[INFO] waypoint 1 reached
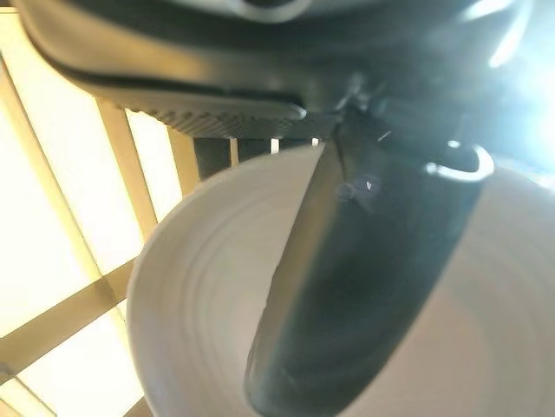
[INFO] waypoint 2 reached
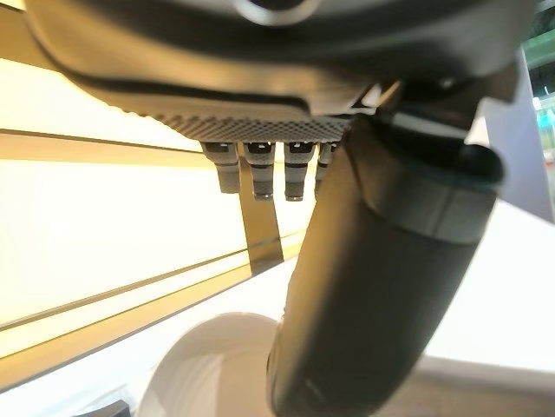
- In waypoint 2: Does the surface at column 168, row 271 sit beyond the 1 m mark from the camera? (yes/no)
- no
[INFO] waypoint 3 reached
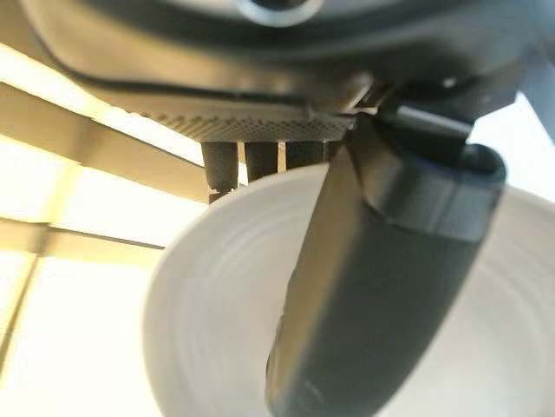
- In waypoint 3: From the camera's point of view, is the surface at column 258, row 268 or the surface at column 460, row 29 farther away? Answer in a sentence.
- Of the surface at column 460, row 29 and the surface at column 258, row 268, the camera is farther from the surface at column 258, row 268.
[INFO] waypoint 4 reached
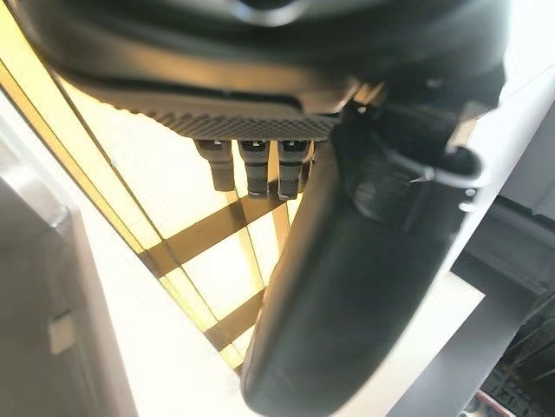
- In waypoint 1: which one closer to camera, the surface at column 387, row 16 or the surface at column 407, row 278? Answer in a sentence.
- In the depth comparison of the surface at column 387, row 16 and the surface at column 407, row 278, the closer one is the surface at column 387, row 16.
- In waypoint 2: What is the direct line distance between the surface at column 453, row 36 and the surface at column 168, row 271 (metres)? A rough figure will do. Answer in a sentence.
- The straight-line distance between the surface at column 453, row 36 and the surface at column 168, row 271 is 0.56 m.
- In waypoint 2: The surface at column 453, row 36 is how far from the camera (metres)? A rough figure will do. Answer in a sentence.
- The estimated depth of the surface at column 453, row 36 from the camera is 0.04 m.
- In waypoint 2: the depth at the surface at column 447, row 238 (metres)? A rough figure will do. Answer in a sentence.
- The range from the camera to the surface at column 447, row 238 is 0.06 m.
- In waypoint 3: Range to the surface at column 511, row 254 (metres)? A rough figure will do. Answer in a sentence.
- Looking through the camera, the surface at column 511, row 254 is about 0.12 m away.
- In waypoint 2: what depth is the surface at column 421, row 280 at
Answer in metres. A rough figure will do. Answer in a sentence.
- The camera is separated from the surface at column 421, row 280 by 0.06 m.
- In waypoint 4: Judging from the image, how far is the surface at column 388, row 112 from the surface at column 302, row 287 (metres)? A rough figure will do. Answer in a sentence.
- distance from the surface at column 388, row 112 to the surface at column 302, row 287 is roughly 0.04 m
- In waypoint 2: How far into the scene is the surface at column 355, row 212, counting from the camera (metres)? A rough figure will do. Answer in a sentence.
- From the lens, the surface at column 355, row 212 is about 0.06 m away.
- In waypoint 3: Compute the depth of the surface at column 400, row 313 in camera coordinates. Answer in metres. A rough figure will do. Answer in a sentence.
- The camera sees the surface at column 400, row 313 at a depth of 0.07 m.
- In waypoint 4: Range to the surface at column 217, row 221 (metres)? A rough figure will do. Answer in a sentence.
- The camera depth at the surface at column 217, row 221 is 0.85 m.
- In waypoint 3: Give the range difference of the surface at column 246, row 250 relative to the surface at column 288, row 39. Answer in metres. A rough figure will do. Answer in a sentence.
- The range offset of the surface at column 246, row 250 beyond the surface at column 288, row 39 is 0.08 m.
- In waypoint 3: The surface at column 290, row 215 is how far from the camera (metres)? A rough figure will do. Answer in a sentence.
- The range from the camera to the surface at column 290, row 215 is 0.12 m.
